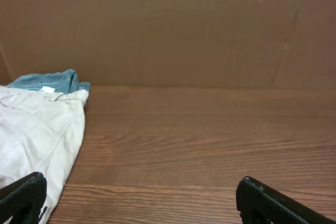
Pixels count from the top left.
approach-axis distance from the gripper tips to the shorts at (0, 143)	20.4 cm
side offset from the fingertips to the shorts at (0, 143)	Left by 23.7 cm
